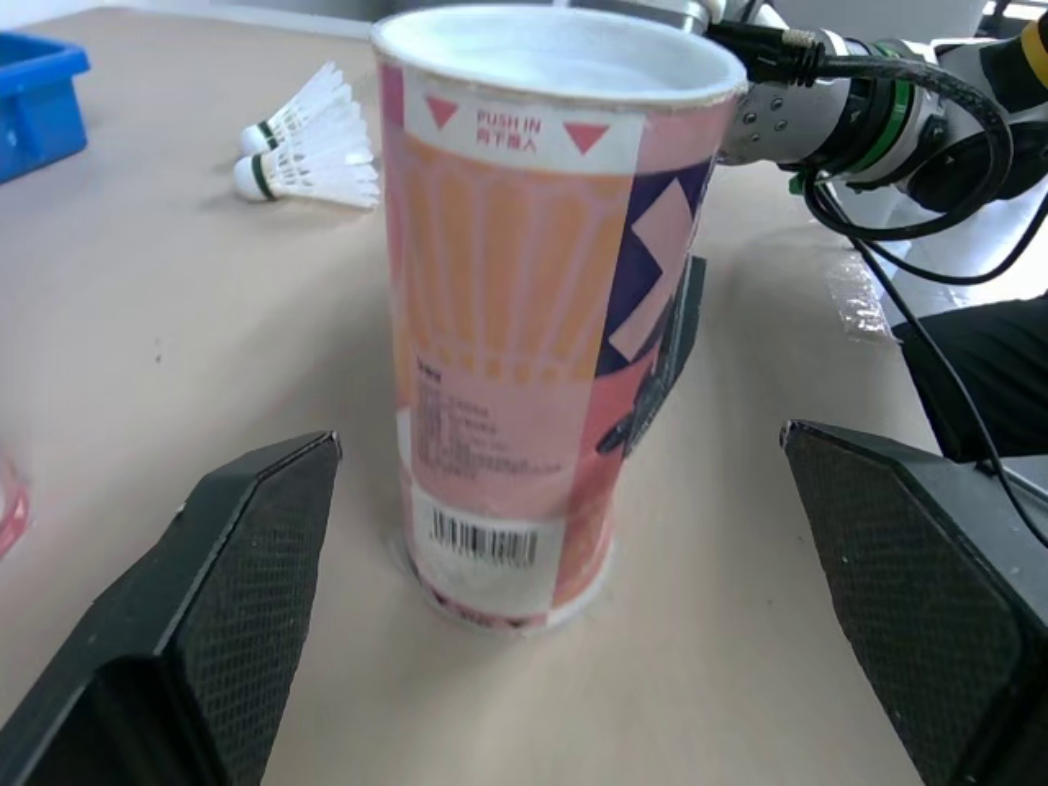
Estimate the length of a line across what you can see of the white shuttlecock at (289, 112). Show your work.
Physical size ≈ 8.1 cm
Opposite edges: (241, 143), (343, 78)
Apparent size = sqrt((343 - 241)^2 + (143 - 78)^2) = 121 px
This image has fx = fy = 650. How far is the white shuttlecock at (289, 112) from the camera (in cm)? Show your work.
Distance from the camera = focal length * physical size / apparent size = 650 * 8.1 / 121 = 43.5 cm
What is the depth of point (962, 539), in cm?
6.4
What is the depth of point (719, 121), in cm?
11.0
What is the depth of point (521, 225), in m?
0.109
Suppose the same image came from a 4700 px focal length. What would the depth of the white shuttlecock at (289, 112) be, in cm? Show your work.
Distance from the camera = focal length * physical size / apparent size = 4700 * 8.1 / 121 = 314.6 cm
